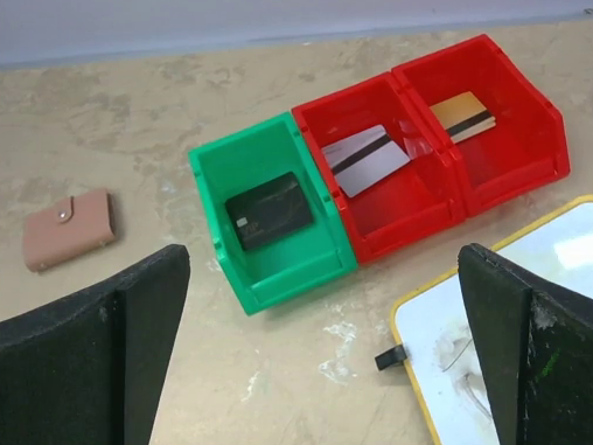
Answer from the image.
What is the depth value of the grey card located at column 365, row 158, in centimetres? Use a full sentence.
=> From the lens, the grey card located at column 365, row 158 is about 54 centimetres away.
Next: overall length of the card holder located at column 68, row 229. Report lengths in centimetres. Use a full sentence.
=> From one end to the other, the card holder located at column 68, row 229 is roughly 11 centimetres.
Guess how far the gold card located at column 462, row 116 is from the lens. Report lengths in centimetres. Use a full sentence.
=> In camera coordinates, the gold card located at column 462, row 116 has a depth of 55 centimetres.
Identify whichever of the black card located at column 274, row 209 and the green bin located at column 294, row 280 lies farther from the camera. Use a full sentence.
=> Measured from the camera, the farther of the black card located at column 274, row 209 and the green bin located at column 294, row 280 is the black card.
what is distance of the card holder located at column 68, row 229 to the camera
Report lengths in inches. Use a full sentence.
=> Seen from the camera, the card holder located at column 68, row 229 lies at a depth of 21 inches.
